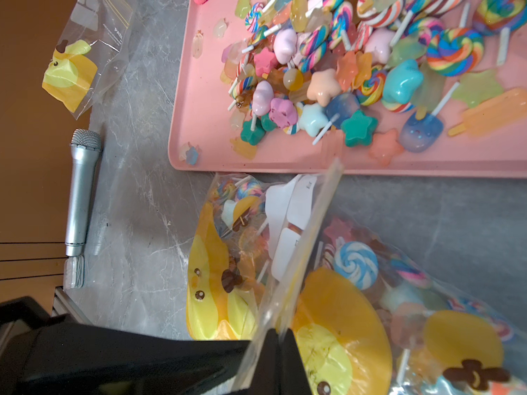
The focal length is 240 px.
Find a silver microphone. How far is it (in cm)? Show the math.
Location: (86, 143)
Edges: (79, 255), (86, 130)
Size in pixels = √((86 − 79)² + (255 − 130)²) = 125 px
True size ≈ 23.2 cm
Depth = focal length × true size / size in pixels = 240 × 23.2 / 125 = 44.5 cm
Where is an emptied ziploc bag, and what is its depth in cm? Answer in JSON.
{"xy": [88, 64], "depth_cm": 41.7}
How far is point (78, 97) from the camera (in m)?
0.43
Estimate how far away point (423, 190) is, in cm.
14.9
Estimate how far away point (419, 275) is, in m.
0.13
